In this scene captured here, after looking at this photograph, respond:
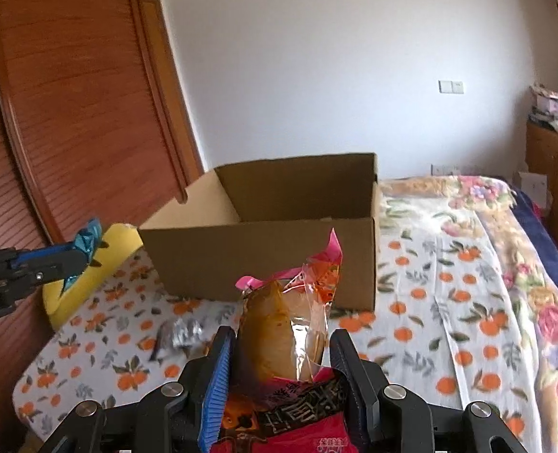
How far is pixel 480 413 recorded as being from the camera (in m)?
0.055

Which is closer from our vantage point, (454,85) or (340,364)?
(340,364)

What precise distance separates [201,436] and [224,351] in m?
0.037

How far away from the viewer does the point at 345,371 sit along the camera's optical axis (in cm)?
8.5

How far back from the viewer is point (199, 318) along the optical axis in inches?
14.62

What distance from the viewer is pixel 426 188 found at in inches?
45.17

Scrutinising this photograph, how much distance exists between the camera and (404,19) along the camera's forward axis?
4.676ft

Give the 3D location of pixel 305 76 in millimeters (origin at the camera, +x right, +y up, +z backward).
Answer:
(178, 1030, -1833)

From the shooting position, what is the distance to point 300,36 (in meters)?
1.689

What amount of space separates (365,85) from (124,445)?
2062 millimetres

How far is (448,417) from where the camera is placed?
6.1cm

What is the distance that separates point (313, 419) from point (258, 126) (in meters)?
2.191

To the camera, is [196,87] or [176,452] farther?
[196,87]

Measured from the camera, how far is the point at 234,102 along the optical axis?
207.0cm

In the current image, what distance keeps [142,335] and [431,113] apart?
6.608 feet

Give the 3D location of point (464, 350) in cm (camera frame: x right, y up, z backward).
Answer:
(19.2, -12.3, -24.0)

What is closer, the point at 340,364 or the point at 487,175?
the point at 340,364

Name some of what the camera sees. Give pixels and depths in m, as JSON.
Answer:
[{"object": "bed", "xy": [506, 248], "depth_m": 0.714}, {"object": "silver snack wrapper", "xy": [180, 336], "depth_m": 0.322}, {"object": "box", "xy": [280, 233], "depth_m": 0.300}]
